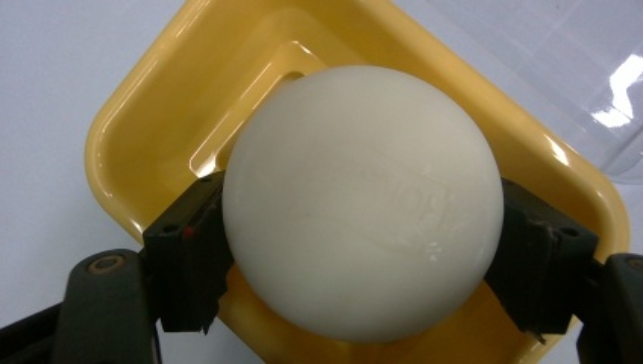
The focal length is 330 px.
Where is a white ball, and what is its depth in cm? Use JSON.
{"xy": [363, 190], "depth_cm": 6.4}
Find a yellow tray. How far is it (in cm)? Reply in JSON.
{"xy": [235, 46], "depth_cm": 10.6}
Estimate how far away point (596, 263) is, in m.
0.07
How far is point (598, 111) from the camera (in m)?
0.11
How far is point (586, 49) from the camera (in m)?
0.11
